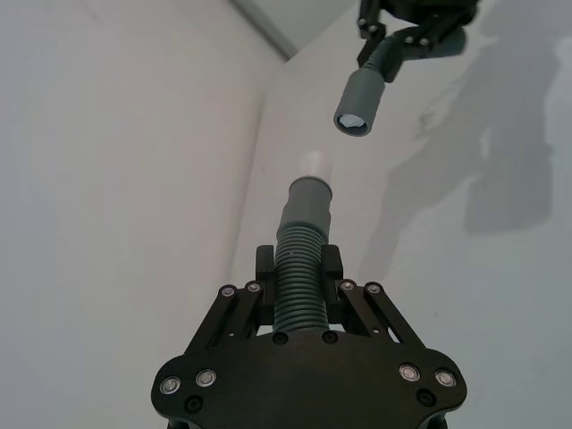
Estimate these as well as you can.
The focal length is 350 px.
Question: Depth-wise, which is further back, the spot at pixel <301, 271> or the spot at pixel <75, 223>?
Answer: The spot at pixel <75, 223>.

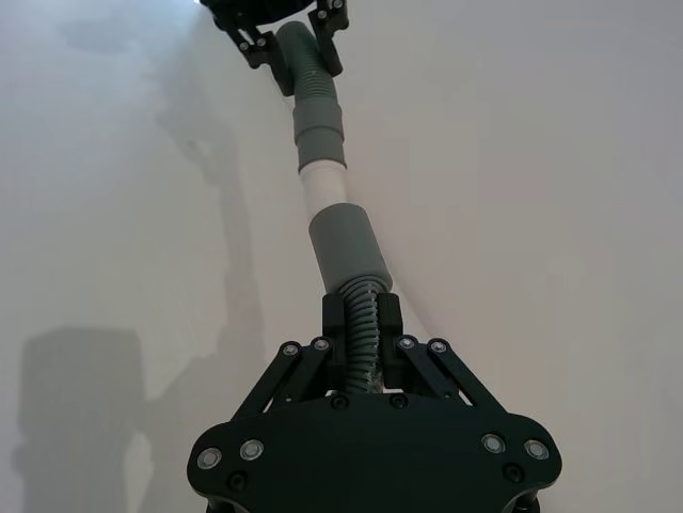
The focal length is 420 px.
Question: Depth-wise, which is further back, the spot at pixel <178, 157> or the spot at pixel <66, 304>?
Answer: The spot at pixel <178, 157>.

